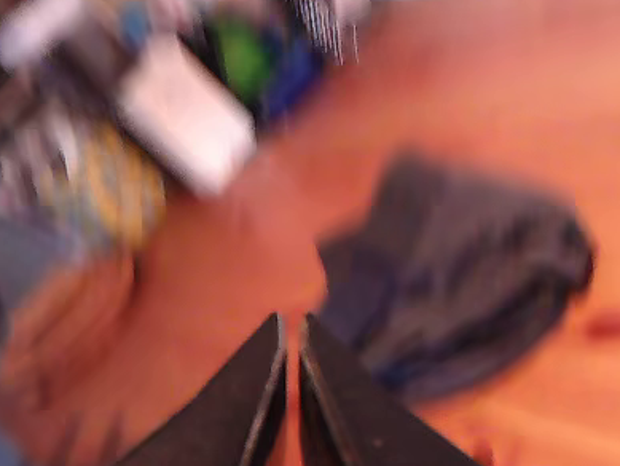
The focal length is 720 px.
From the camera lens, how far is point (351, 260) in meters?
0.534

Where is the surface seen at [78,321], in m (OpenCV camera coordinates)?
(-0.255, 0.097, 0.799)

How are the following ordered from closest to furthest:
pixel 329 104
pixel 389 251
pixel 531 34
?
pixel 389 251 < pixel 531 34 < pixel 329 104

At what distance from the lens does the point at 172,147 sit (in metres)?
0.875

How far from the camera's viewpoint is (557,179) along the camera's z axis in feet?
1.580

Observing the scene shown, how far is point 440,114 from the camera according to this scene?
64.2cm

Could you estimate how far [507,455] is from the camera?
369 millimetres

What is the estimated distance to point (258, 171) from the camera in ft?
2.696

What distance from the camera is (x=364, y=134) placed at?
0.712 m

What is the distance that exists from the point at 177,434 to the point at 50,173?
0.876 metres

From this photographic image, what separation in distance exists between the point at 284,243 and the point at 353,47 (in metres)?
0.359

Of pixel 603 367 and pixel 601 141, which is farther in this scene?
pixel 601 141

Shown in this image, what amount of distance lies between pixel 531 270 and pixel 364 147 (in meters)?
0.315

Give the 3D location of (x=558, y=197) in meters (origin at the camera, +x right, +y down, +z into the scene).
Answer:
(0.144, -0.021, 0.429)

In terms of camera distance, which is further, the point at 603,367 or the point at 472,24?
the point at 472,24

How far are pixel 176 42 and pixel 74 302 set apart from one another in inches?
13.24

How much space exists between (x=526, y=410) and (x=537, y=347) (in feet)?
0.125

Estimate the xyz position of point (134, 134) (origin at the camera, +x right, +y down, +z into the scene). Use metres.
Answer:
(-0.221, -0.123, 0.898)

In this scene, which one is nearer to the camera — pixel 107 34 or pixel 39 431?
pixel 39 431

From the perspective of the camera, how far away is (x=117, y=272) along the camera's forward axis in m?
0.828

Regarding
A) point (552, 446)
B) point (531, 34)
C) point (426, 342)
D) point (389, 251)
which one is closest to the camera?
point (552, 446)

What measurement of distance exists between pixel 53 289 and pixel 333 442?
0.903 meters

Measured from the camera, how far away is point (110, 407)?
26.07 inches
